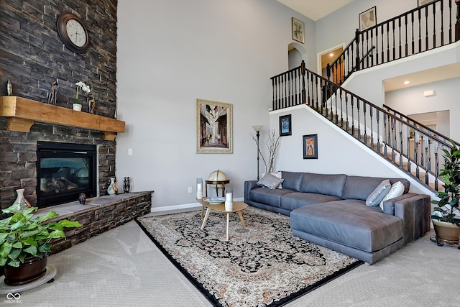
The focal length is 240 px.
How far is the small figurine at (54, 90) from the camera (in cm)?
315.6
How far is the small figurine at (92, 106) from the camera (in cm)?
377.5
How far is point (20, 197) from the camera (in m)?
2.711
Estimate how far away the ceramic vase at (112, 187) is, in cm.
416.0
